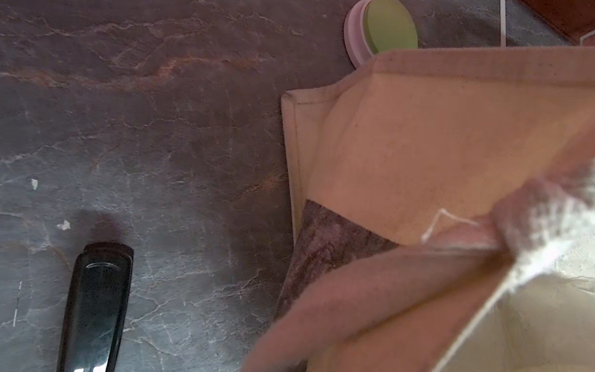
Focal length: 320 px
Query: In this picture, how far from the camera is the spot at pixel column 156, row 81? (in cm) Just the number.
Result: 27.1
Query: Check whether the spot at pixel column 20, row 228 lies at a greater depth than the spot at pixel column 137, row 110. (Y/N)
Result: N.
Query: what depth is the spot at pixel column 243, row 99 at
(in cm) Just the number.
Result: 29.9
